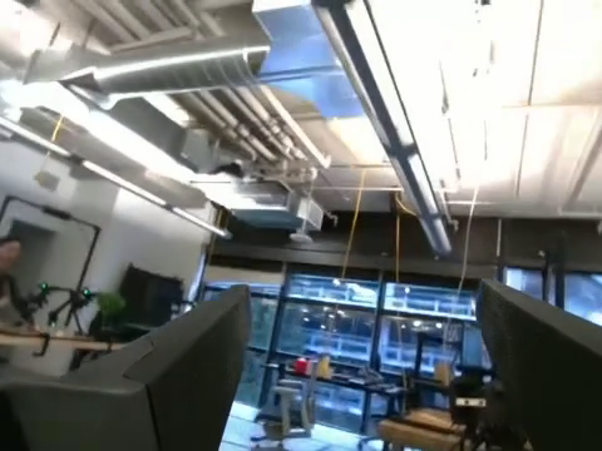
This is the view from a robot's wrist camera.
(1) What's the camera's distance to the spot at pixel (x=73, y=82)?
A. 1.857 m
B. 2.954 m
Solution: B
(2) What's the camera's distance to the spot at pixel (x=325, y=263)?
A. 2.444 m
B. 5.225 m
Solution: B
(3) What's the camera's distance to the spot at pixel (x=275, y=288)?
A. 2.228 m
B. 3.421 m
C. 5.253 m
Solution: C
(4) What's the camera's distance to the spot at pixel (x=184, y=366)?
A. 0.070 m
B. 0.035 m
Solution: A
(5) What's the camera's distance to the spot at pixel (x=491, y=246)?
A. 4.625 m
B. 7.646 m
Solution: A
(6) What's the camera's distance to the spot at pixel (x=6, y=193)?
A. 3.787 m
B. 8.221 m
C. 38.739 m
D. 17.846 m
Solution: A
